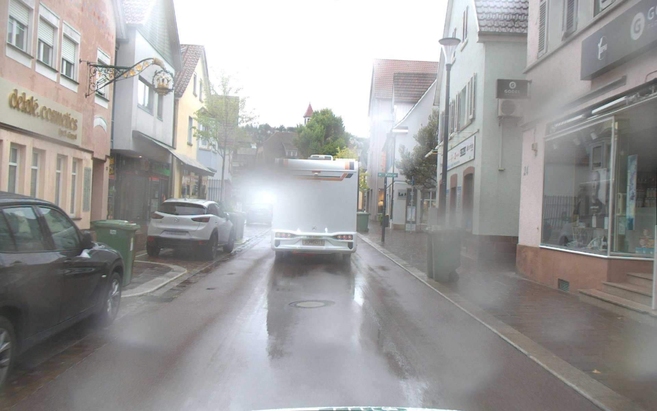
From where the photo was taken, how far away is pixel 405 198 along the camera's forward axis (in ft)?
121

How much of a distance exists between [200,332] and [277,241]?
24.7ft

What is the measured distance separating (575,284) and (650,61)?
3927 mm

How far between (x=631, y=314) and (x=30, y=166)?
14.2 m

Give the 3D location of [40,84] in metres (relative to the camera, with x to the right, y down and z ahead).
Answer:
(-8.02, -3.07, 15.12)

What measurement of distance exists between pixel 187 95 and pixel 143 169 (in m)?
7.63

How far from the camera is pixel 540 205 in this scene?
11.9m

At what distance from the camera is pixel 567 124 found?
1076 centimetres

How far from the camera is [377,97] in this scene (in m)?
53.8

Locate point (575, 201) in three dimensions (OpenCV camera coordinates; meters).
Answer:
(5.06, -0.02, 11.57)

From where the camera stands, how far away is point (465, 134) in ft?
62.8

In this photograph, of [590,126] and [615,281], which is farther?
[590,126]

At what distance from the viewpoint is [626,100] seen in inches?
336

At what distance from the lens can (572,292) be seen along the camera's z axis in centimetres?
978

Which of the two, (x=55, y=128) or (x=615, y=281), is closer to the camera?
(x=615, y=281)

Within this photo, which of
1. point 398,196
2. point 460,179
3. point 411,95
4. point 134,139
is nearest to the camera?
point 460,179

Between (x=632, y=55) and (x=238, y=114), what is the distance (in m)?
16.4

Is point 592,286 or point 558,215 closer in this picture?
point 592,286

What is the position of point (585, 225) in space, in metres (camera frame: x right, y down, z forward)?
(4.79, 0.42, 10.54)

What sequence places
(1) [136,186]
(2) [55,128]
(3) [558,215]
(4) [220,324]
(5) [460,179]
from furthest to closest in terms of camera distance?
(1) [136,186] → (5) [460,179] → (2) [55,128] → (3) [558,215] → (4) [220,324]

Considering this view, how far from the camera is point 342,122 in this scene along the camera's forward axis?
5498 centimetres

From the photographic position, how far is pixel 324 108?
58.1m

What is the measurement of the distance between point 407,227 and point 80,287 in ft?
95.3
